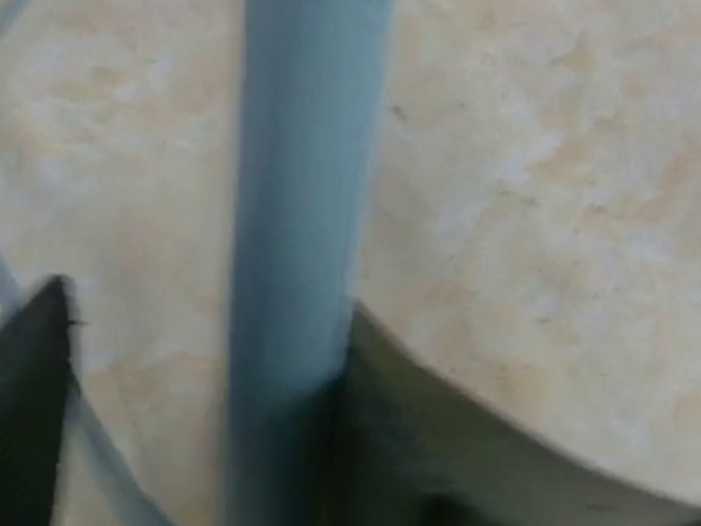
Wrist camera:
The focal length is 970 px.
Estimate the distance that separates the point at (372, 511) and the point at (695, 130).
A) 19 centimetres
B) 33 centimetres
B
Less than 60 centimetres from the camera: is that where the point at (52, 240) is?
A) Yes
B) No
A
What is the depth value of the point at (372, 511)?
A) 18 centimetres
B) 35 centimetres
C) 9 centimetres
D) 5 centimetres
C
